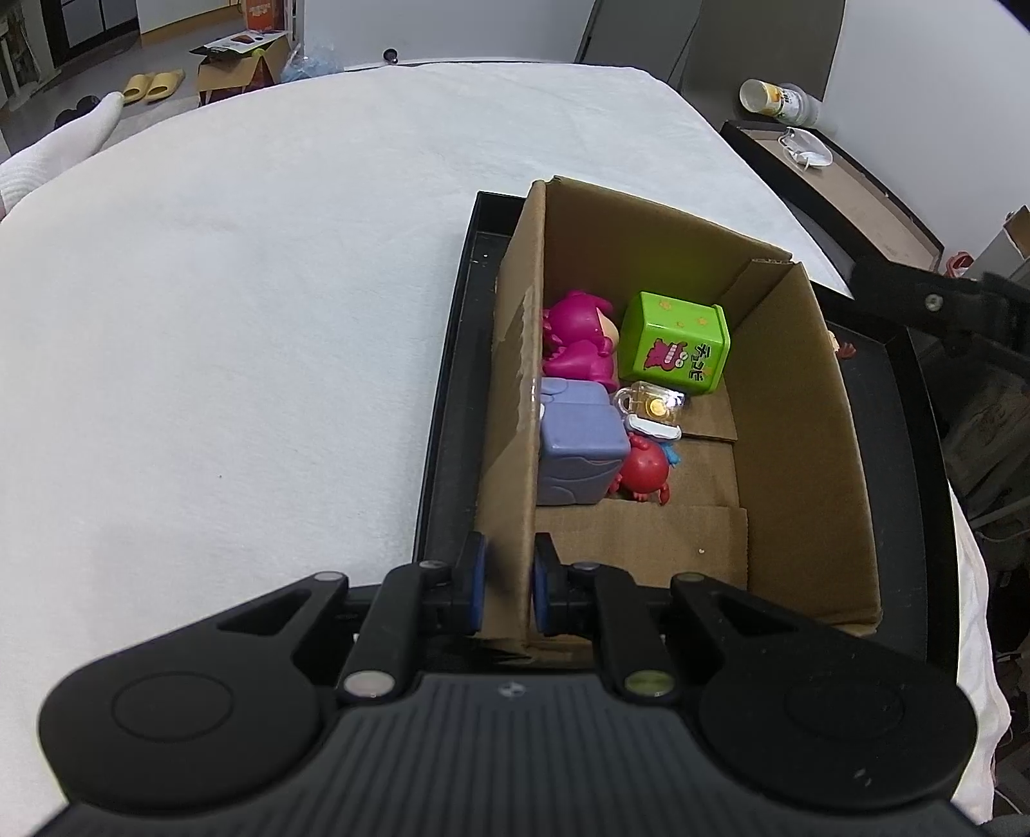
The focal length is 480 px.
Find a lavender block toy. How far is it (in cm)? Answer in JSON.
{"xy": [579, 443], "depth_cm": 19.9}
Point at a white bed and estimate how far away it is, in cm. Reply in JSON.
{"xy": [225, 290], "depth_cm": 26.6}
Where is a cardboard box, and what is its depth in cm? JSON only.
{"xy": [804, 412], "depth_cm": 21.2}
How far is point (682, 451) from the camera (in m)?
0.26
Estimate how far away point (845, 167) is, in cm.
65.8
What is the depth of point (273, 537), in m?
0.21
